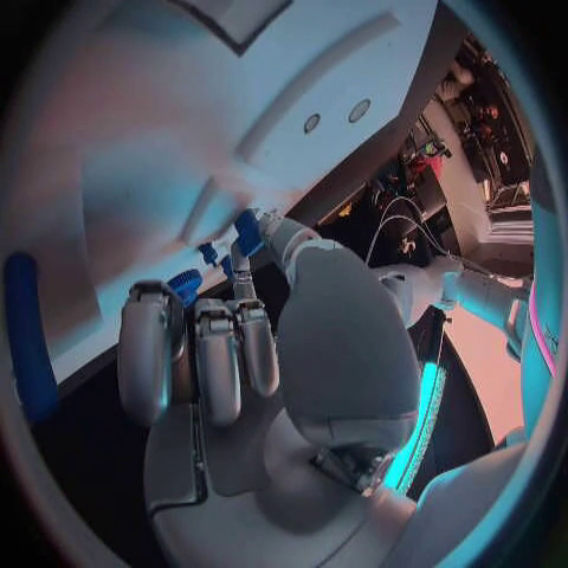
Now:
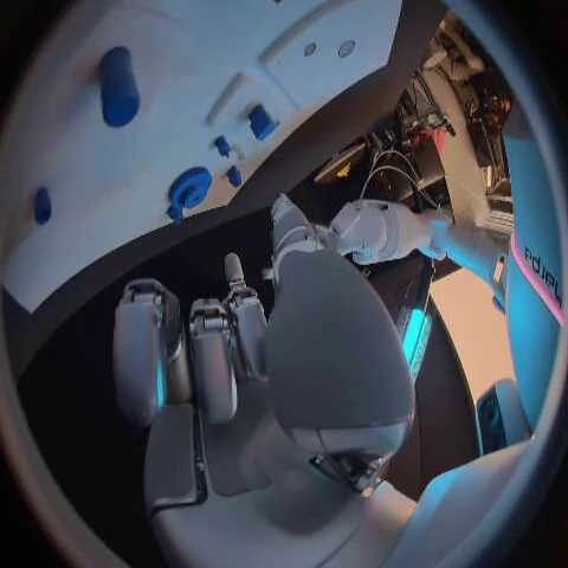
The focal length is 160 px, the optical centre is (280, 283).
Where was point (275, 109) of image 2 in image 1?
[265, 201]
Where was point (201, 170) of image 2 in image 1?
[190, 276]
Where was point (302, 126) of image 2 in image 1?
[302, 199]
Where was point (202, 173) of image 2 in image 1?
[191, 278]
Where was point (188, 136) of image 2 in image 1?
[162, 258]
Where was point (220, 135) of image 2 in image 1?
[202, 244]
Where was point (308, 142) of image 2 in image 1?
[309, 209]
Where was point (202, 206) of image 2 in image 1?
[198, 291]
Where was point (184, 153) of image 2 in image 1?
[162, 271]
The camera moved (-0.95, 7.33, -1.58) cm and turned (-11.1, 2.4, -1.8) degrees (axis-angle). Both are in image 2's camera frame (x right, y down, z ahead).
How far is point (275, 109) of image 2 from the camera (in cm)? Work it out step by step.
Same point in image 1: (265, 201)
Lens distortion: too large to triangulate
Depth ≈ 14.6 cm
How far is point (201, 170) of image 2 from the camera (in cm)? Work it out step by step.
Same point in image 1: (190, 276)
Lens distortion: too large to triangulate
Depth ≈ 16.6 cm
